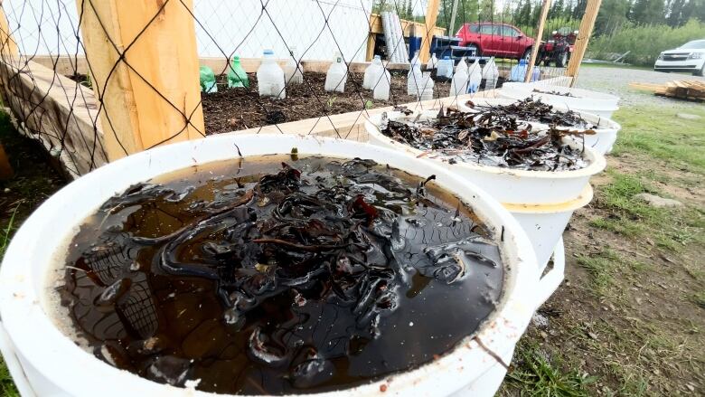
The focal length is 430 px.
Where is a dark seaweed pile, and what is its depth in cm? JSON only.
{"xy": [486, 141], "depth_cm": 67.0}
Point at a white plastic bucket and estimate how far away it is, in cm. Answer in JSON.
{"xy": [517, 186], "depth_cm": 53.4}
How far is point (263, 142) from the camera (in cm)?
51.2
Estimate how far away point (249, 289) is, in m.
0.339
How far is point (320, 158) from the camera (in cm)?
51.5
